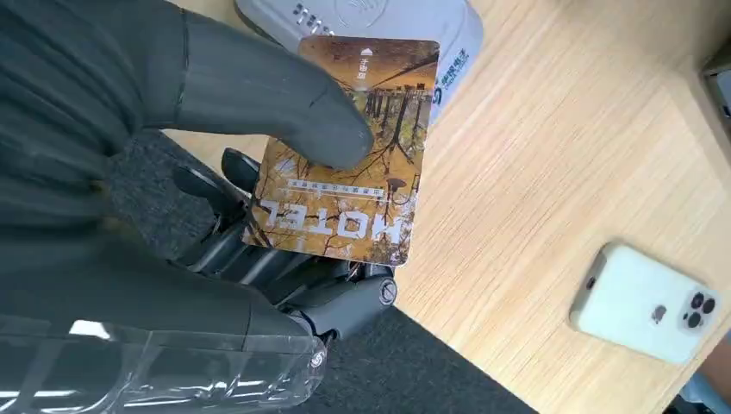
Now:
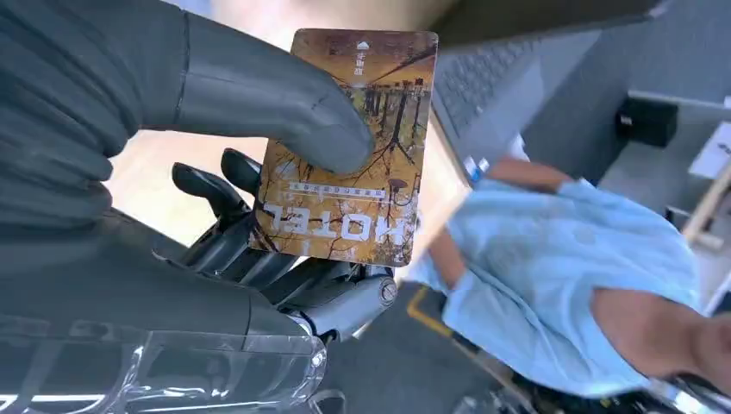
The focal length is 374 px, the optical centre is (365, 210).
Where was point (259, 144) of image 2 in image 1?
[516, 194]
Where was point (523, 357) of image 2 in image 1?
out of view
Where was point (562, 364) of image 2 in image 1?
out of view
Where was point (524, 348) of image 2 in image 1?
out of view
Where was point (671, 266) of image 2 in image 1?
out of view
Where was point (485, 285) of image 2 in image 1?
out of view
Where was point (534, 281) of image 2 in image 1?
out of view
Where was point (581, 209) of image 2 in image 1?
out of view
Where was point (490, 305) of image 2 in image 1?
out of view
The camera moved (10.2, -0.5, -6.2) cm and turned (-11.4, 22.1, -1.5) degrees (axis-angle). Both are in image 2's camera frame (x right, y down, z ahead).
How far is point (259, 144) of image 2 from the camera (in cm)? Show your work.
In image 1: (516, 194)
Lens distortion: small
With the camera's turn undone = (516, 194) rotated by (11.4, -22.1, 1.5) degrees = (367, 123)
Shift in x = 367 − 259 = 108 px
Pixels from centre = 367 − 365 = 2 px
Depth = (focal length × move right − pixels from centre × move ahead) ÷ shift = (374 × 10.2 − 2 × (-6.2)) ÷ 108 = (3814.8 − (-12.4)) ÷ 108 = 3827.2 ÷ 108 = 35.4 cm
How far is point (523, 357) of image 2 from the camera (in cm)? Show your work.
In image 1: out of view, so can't triangulate
Depth ≈ 71.8 cm
